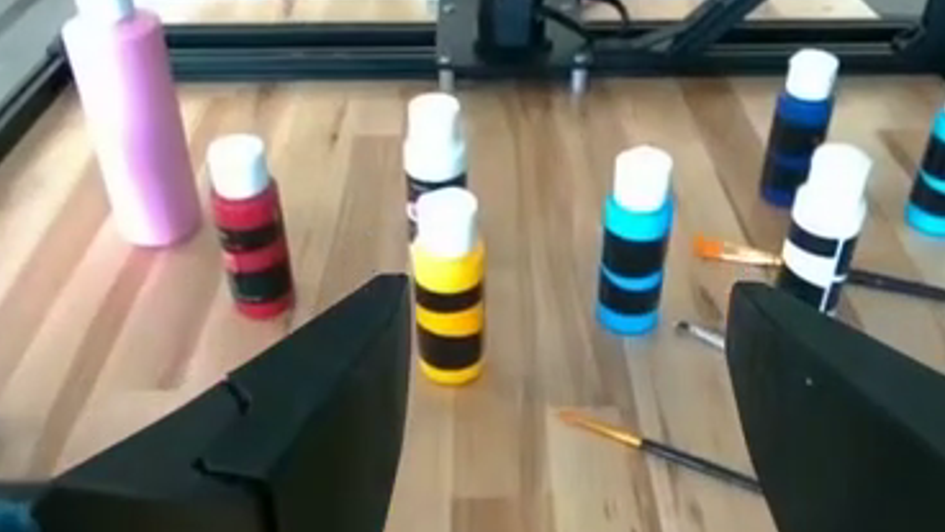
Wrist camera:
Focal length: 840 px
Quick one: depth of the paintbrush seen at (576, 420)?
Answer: 392 mm from the camera.
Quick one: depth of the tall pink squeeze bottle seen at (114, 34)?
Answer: 429 mm from the camera.
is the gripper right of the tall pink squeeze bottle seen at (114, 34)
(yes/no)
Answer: yes
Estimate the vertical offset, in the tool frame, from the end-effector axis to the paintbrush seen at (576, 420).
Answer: 182 mm down.
